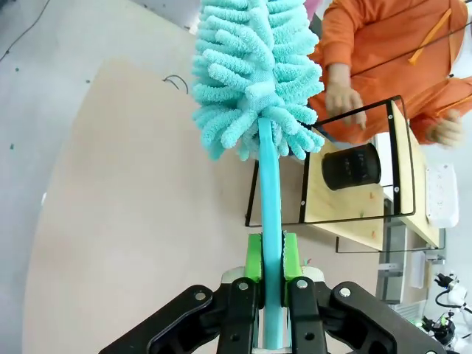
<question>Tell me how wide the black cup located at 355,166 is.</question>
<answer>I'd estimate 2.9 inches.</answer>
